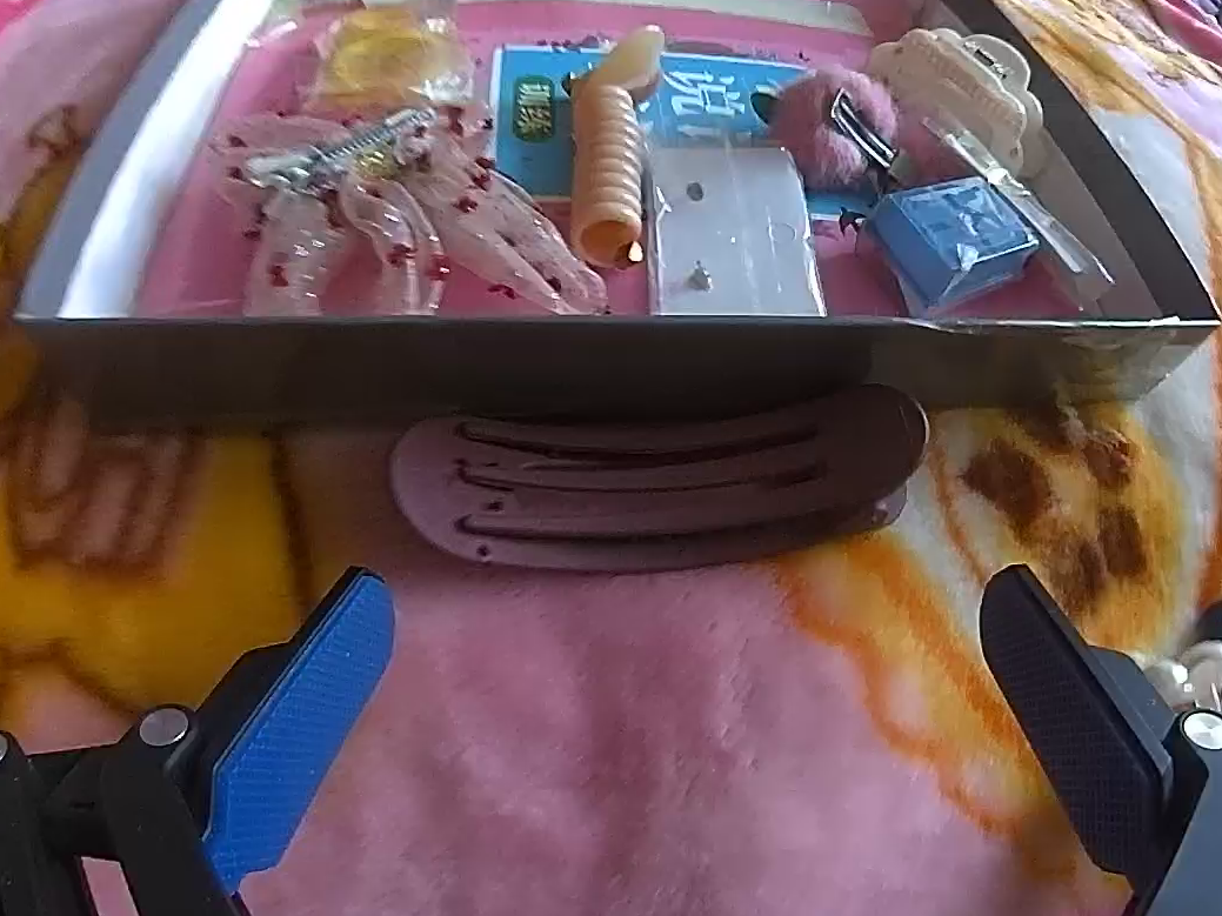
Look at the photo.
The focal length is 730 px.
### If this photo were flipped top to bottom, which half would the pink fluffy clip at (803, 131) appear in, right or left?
Right

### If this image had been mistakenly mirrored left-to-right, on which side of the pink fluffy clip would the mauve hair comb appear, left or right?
Right

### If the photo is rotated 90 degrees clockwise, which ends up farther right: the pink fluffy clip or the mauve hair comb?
The pink fluffy clip

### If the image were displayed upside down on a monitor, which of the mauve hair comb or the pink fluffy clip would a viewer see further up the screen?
The mauve hair comb

